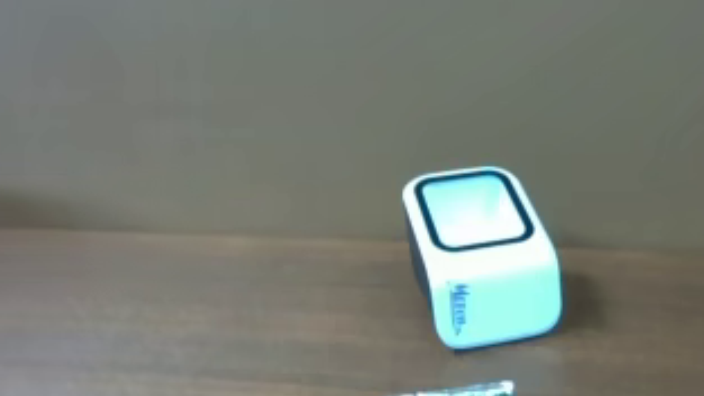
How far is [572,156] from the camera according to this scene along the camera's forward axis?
0.58m

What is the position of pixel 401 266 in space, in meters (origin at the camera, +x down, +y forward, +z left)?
(0.058, 0.614, -0.043)

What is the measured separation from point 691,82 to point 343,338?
1.062 feet

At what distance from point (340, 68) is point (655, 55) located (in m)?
0.26

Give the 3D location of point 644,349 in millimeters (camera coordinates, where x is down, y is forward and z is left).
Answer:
(98, 444, -190)

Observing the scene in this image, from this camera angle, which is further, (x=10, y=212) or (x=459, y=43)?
(x=10, y=212)

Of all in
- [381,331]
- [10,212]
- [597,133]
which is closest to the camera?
[381,331]

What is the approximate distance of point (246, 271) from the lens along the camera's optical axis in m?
0.65

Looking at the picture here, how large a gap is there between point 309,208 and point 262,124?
0.08 m

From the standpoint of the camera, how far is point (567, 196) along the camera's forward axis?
1.960ft

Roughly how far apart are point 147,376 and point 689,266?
0.41 metres

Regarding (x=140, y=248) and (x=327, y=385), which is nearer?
(x=327, y=385)

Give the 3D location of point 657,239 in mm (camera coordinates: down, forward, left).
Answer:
(34, 581, -258)

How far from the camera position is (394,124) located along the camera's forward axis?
2.076 ft

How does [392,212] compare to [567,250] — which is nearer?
[567,250]

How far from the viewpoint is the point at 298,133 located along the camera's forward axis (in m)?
0.67

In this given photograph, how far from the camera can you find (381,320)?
531mm

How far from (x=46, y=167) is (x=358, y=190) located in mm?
325

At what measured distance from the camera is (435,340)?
0.49m

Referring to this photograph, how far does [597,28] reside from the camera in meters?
0.54

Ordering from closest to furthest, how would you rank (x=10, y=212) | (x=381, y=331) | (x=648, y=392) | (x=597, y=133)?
(x=648, y=392) → (x=381, y=331) → (x=597, y=133) → (x=10, y=212)

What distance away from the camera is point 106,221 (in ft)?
2.58

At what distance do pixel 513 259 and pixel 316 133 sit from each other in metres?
0.25
